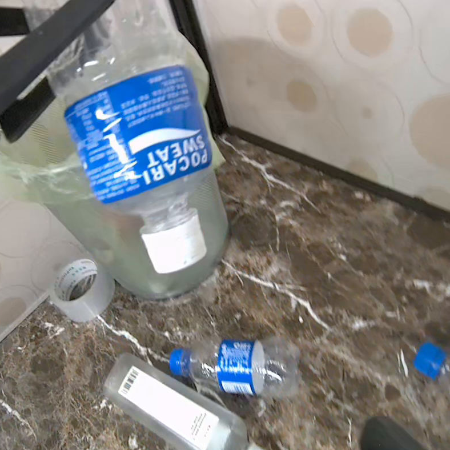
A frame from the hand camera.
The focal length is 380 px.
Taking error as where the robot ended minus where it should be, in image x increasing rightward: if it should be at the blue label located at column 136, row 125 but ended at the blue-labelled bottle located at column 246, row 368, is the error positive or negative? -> positive
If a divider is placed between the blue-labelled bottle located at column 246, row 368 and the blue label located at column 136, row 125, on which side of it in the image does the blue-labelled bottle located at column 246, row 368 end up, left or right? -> right
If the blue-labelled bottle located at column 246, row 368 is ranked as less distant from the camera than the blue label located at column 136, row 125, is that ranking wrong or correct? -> wrong
